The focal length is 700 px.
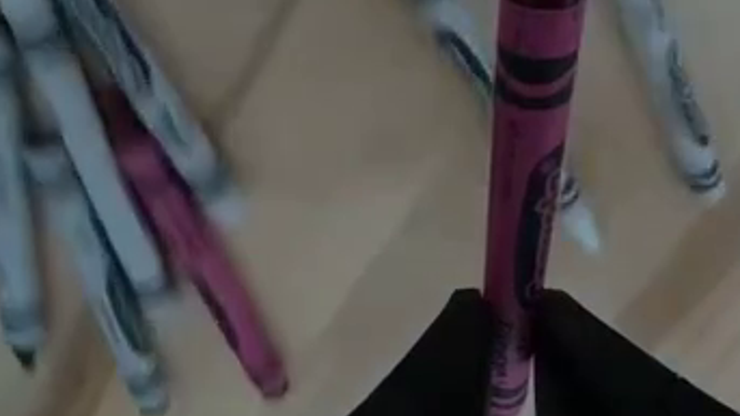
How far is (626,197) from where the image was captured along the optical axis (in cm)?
16.9

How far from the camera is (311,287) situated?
0.178 metres

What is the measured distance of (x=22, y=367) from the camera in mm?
185

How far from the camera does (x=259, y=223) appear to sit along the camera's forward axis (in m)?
0.165

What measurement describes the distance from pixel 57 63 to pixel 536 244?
3.70 inches

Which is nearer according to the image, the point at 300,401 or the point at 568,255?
the point at 568,255

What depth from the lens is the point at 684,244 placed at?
0.179 m

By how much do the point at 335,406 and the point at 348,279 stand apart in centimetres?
4.8

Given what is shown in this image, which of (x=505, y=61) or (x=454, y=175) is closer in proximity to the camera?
(x=505, y=61)

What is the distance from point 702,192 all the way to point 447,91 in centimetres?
7.4

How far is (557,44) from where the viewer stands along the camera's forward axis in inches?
2.81

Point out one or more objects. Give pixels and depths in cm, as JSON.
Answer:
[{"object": "thin maroon wax crayon", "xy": [527, 173], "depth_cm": 8.4}]

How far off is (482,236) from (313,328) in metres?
0.050

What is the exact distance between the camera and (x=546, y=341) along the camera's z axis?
90 millimetres

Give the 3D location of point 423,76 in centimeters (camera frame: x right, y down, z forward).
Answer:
(1.2, -2.7, 14.6)

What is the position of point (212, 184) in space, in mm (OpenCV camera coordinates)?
(-33, -5, 154)

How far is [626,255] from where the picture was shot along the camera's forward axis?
18.0 centimetres

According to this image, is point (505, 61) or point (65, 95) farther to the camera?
point (65, 95)
